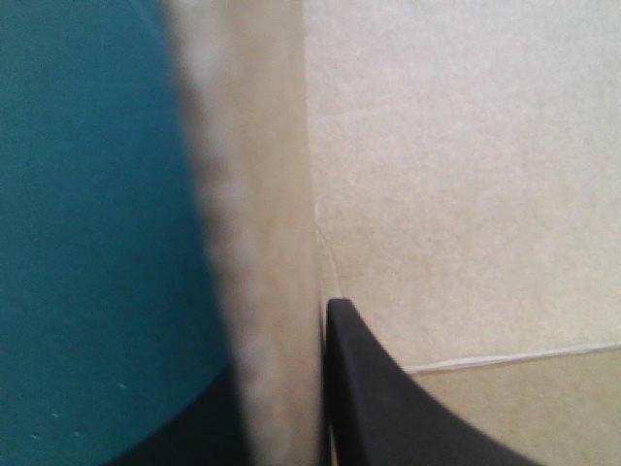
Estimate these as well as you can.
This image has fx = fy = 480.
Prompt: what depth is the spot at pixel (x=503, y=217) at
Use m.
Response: 0.159 m

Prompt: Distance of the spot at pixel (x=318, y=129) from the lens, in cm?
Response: 15.7 cm

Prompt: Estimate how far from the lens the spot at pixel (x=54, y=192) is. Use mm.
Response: 164 mm

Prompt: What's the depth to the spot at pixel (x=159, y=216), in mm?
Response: 164 mm

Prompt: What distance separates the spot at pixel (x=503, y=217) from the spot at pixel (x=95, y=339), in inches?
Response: 5.8 in

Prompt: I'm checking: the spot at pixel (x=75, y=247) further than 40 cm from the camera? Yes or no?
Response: No

